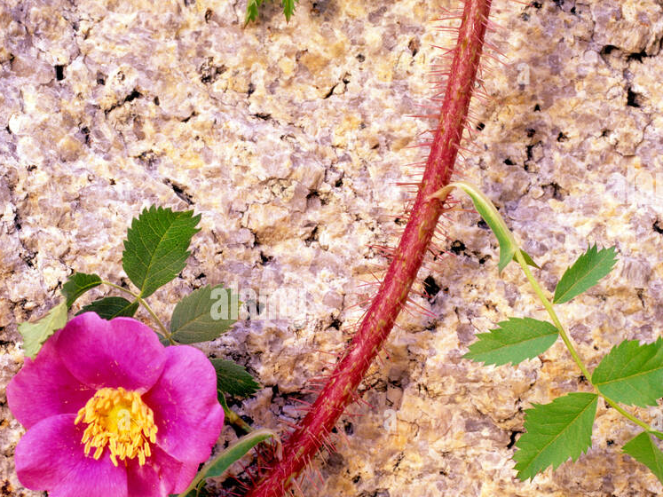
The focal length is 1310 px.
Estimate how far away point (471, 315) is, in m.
0.361
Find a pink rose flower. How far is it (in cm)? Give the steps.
Pixel: (113, 416)
Opposite edges: (23, 423), (218, 404)
Size in the image = sqrt((218 - 23)^2 + (423 - 404)^2) = 196 px
Physical size ≈ 4.8 cm
Depth = focal length * physical size / size in the image = 1310 * 4.8 / 196 = 32.1 cm
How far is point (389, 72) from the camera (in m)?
0.372
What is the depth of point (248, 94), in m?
0.373
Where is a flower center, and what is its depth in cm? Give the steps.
Pixel: (117, 425)
Opposite edges: (86, 403), (151, 450)
Size in the image = sqrt((151 - 86)^2 + (450 - 403)^2) = 80 px
Physical size ≈ 2.0 cm
Depth = focal length * physical size / size in the image = 1310 * 2.0 / 80 = 32.8 cm
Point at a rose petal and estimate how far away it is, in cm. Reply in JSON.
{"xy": [67, 468], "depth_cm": 32.5}
